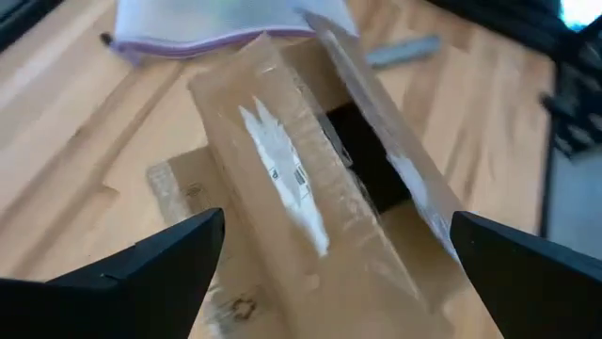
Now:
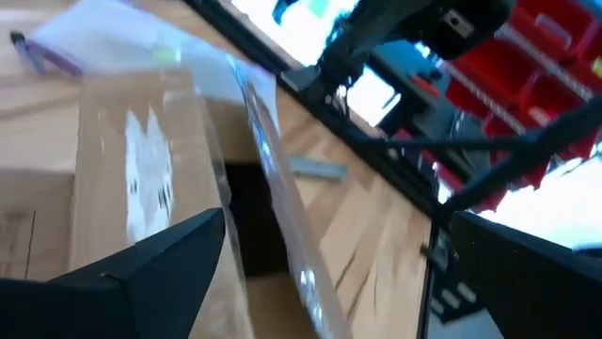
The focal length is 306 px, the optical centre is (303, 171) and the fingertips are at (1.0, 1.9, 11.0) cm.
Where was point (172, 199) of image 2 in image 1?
[305, 174]
